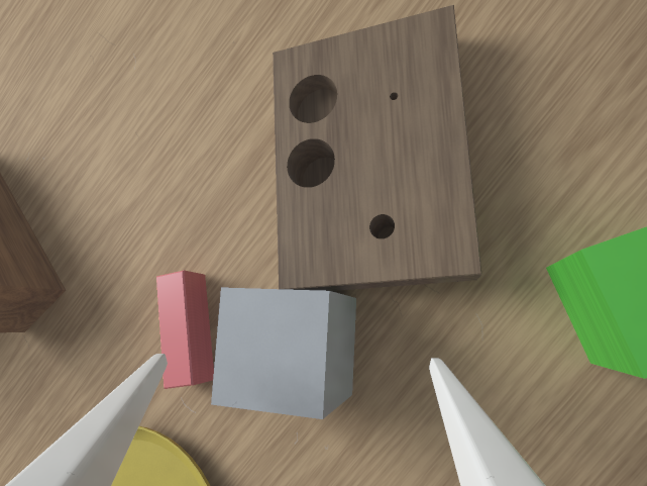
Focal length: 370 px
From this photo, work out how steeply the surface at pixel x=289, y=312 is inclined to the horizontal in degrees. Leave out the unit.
0
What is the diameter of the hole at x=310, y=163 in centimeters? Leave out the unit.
2.6
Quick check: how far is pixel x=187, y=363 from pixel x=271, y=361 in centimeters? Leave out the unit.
7.0
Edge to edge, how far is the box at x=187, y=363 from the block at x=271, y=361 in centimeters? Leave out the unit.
3.2
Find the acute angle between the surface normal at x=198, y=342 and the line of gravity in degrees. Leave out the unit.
90
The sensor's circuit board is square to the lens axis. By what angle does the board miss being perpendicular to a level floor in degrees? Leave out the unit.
69
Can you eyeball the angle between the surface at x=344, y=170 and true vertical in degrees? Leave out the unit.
90
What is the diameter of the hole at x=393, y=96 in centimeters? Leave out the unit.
0.4
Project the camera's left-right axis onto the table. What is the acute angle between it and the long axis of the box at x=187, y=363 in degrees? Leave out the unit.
81
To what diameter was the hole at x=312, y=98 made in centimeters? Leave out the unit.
2.7
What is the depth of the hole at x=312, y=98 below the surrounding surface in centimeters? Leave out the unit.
1.3
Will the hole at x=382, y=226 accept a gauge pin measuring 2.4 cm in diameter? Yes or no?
no
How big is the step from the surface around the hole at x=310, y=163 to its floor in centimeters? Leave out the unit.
2.3
